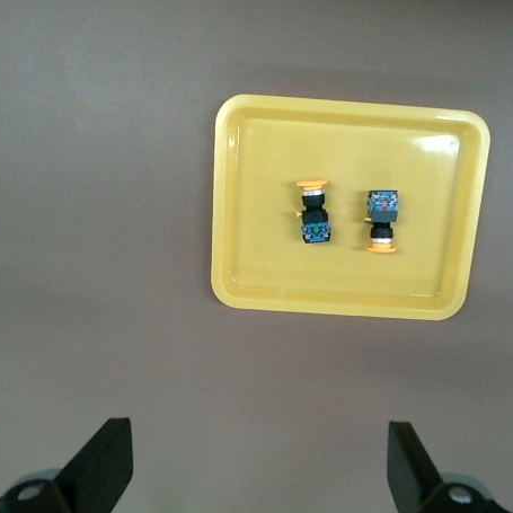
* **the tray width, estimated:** 13.2 inches.
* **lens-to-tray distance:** 22.9 inches.
